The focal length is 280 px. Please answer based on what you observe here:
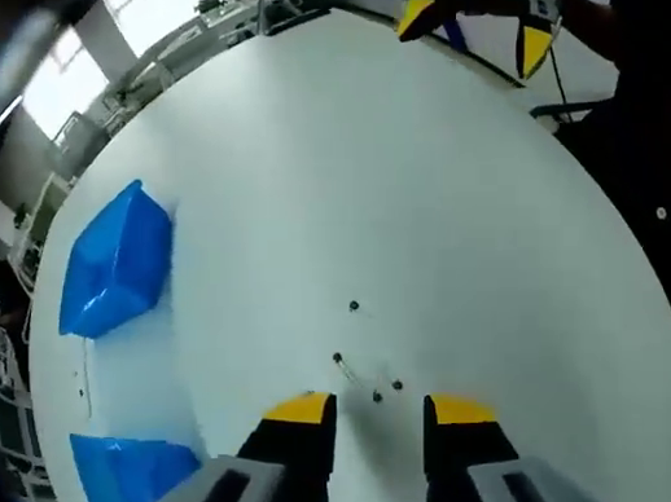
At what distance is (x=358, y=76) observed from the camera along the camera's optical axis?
271 millimetres

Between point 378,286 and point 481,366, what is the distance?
0.07 m

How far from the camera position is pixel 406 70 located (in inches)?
10.20

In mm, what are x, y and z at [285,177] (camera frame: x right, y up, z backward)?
(-42, 60, -218)

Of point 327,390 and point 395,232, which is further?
point 395,232

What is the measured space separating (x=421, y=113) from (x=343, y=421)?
247 millimetres

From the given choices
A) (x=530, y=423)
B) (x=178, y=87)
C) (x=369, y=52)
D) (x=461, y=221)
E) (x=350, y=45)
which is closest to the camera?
(x=530, y=423)

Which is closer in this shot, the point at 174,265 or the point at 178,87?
the point at 174,265

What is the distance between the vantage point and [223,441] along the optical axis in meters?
0.14

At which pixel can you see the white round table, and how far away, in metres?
[455,236], 0.157 metres

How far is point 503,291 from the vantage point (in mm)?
134

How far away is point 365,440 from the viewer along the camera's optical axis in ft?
0.39

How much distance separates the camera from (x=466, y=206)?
16.4cm

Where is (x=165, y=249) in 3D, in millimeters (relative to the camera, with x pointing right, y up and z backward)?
(-166, 5, -227)

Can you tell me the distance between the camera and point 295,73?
12.52 inches

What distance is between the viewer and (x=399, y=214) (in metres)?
0.17

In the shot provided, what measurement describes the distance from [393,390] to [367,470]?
0.05m

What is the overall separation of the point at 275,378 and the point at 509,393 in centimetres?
13.5
